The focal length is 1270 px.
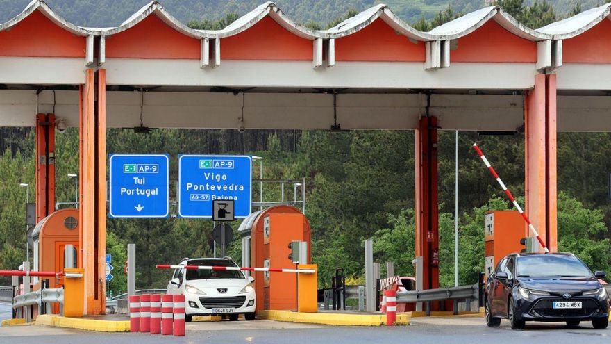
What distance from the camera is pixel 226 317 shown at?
29.5 meters

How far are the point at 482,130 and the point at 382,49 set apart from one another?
7934 millimetres

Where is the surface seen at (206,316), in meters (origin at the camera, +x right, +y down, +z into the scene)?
(-2.18, 3.18, 28.02)

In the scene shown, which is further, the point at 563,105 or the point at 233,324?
the point at 563,105

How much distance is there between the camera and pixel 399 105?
33125mm

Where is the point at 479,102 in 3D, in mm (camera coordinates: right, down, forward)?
(4562, -1821, 33344)

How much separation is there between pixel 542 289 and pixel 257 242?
10.3 meters

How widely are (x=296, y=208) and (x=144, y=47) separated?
223 inches

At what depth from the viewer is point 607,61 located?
2706cm

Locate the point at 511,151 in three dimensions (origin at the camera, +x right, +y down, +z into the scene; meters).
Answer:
(10.78, -1.09, 66.56)

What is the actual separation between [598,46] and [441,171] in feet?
139

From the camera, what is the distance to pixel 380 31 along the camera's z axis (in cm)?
2683

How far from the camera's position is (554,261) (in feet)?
70.9

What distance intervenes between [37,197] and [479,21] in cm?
1377

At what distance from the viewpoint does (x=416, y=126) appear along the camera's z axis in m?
33.2

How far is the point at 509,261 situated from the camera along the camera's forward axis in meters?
22.1

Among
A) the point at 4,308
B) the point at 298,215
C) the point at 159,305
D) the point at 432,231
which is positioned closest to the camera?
the point at 159,305

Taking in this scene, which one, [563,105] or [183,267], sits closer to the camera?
[183,267]

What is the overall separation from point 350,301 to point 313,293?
51.1 metres

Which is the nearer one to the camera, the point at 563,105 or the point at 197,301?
the point at 197,301

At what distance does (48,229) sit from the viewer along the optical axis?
96.2ft

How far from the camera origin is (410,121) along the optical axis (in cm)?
3319

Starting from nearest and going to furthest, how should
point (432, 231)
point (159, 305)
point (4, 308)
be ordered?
1. point (159, 305)
2. point (432, 231)
3. point (4, 308)
